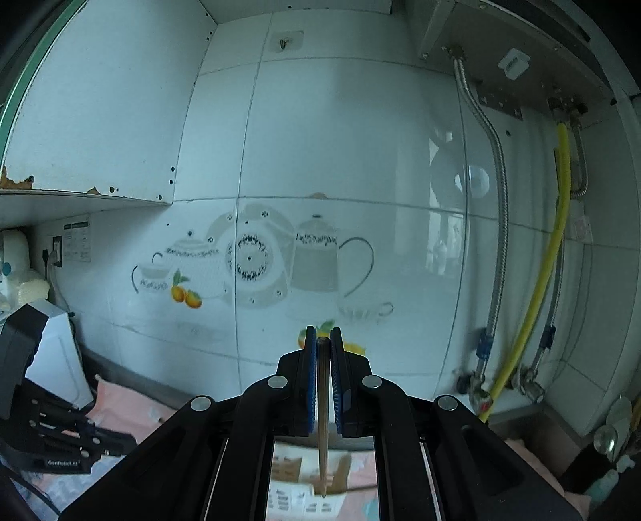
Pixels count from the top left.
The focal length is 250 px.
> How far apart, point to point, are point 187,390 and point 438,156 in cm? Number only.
59.5
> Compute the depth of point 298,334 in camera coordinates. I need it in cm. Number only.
35.3
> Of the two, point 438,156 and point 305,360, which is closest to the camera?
point 305,360
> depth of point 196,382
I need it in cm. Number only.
39.0
